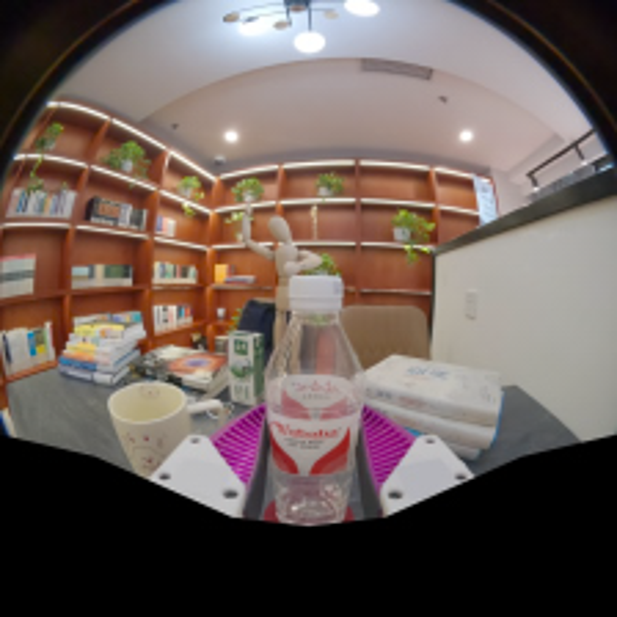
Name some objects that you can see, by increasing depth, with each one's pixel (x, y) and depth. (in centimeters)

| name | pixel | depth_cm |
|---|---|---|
| white mug | [150, 420] | 20.5 |
| white book | [472, 436] | 21.7 |
| stacked book | [461, 406] | 24.8 |
| green white carton | [246, 348] | 39.8 |
| beige chair | [375, 334] | 96.6 |
| stacked book | [163, 224] | 183.1 |
| stacked book | [163, 271] | 190.6 |
| stacked book | [166, 318] | 197.8 |
| green potted plant | [329, 185] | 219.2 |
| green potted plant | [249, 191] | 229.7 |

